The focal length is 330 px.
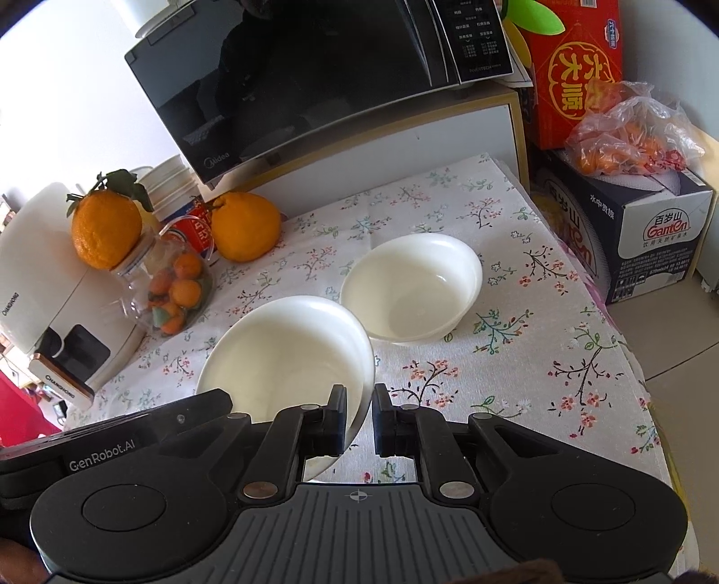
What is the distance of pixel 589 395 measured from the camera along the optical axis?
0.189m

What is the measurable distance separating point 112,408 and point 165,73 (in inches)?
18.17

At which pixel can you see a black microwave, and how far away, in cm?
[315, 77], 33.4 cm

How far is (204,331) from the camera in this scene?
0.388 meters

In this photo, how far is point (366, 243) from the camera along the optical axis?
1.271ft

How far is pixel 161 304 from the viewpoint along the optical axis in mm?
393

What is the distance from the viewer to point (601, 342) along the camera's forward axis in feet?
0.672

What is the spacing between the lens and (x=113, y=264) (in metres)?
0.337

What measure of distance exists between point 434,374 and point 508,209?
21.4 cm

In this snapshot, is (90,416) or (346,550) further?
(90,416)

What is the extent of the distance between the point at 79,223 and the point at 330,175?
1.191 feet

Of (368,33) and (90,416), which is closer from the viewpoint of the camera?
(368,33)

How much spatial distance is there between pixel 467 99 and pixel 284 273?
36.1 cm

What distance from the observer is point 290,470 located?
6.4 centimetres

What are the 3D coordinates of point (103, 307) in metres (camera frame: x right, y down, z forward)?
(-0.371, -0.005, 0.382)

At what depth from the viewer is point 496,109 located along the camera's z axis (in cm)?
39.6

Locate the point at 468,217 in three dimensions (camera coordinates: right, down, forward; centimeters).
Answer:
(12.3, -10.7, 35.6)

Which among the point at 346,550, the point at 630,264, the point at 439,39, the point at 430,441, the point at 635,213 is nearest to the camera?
the point at 346,550
